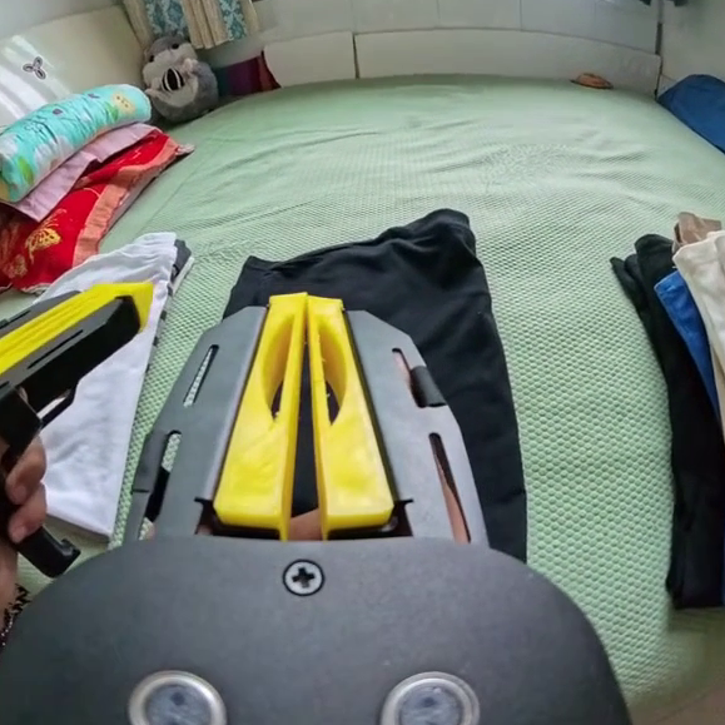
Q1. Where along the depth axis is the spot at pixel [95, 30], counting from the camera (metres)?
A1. 0.707 metres

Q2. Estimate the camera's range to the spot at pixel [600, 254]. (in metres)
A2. 0.430 metres

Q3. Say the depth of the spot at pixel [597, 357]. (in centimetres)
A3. 34.5 centimetres

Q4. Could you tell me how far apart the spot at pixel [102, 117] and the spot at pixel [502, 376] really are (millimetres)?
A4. 1046 millimetres

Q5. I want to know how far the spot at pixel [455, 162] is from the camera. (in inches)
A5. 25.2 inches

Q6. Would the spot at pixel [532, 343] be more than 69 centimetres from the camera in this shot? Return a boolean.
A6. False

